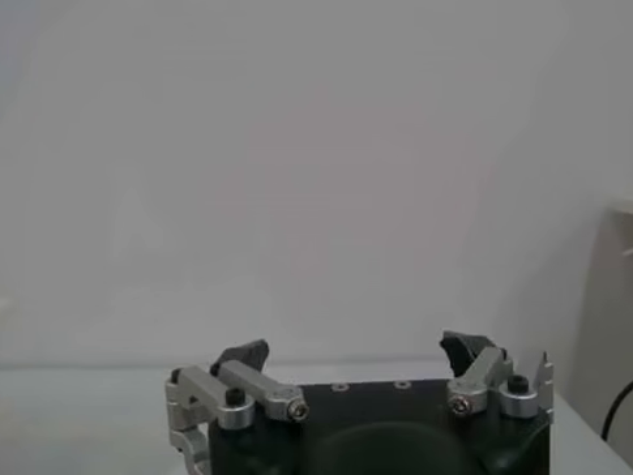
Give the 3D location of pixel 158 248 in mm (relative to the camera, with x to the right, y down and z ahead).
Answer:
(-204, 15, 564)

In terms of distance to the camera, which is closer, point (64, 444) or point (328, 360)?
point (64, 444)

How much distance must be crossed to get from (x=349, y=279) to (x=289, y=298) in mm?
84

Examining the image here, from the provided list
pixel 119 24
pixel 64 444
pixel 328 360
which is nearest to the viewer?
pixel 64 444

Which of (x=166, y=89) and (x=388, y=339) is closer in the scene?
(x=166, y=89)

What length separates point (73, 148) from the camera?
540mm

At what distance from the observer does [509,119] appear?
0.528m

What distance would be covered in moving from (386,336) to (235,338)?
20.7cm

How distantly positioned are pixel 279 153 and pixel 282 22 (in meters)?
0.150

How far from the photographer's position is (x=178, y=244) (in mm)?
563

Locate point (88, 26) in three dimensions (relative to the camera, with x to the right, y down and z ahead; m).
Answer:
(-0.266, -0.246, 0.513)

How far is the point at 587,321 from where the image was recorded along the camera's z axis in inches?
22.94

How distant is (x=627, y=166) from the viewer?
53.9 centimetres

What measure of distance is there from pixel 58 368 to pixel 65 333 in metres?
0.053

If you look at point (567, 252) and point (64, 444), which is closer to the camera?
point (64, 444)

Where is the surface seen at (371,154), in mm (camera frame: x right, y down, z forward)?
(69, -103, 539)

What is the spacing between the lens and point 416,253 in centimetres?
56.5

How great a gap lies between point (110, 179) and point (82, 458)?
1.039 feet

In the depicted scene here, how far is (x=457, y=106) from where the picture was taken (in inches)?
20.69

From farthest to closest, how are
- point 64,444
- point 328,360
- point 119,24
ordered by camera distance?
point 328,360 > point 119,24 > point 64,444

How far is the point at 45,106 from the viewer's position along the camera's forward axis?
20.90 inches

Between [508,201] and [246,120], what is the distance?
350 mm

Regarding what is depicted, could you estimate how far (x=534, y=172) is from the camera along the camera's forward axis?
542 millimetres
